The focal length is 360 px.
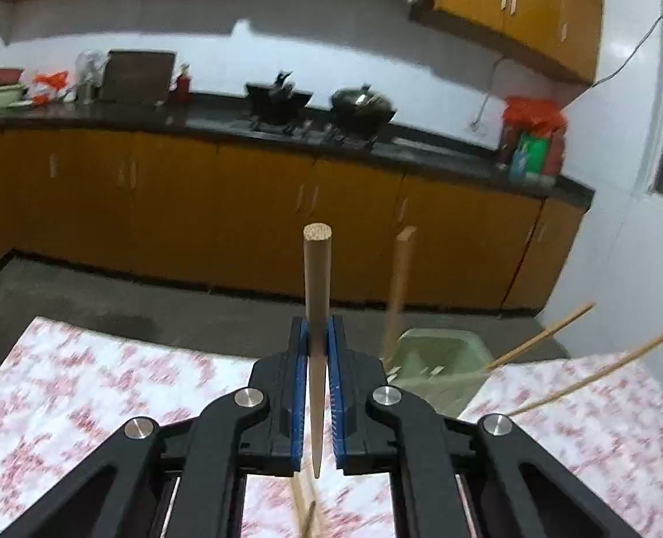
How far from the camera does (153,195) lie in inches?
52.16

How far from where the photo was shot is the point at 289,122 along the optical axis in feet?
4.889

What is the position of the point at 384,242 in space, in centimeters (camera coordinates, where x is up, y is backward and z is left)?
(11.8, -157.5, -23.7)

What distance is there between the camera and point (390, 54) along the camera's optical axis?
1.669 meters

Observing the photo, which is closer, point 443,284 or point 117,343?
point 117,343

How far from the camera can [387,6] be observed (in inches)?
60.35

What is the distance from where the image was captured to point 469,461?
2.69 inches

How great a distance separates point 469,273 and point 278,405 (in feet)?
5.894

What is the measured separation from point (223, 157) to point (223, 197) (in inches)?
6.64

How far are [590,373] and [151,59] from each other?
216.9 centimetres

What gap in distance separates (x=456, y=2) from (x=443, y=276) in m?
1.345

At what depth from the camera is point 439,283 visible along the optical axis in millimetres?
1732

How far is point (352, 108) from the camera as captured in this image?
1.465 metres

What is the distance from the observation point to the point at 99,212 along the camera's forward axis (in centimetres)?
132.4

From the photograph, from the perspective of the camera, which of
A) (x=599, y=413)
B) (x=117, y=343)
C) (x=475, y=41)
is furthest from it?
(x=475, y=41)

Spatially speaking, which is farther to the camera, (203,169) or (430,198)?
(430,198)

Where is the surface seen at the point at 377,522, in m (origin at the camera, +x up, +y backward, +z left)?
(-0.257, -0.293, -0.048)
